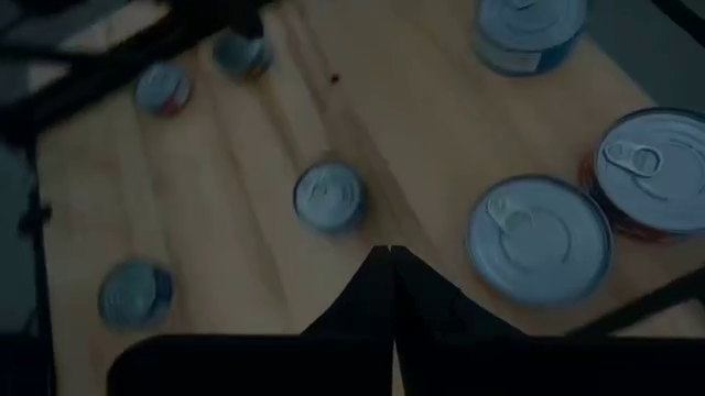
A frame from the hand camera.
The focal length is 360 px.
The z-distance from the camera to the blue can @ column 136, row 293 is 44.6 centimeters.
To grasp the blue can @ column 136, row 293, the gripper must open about 9.0 centimeters.
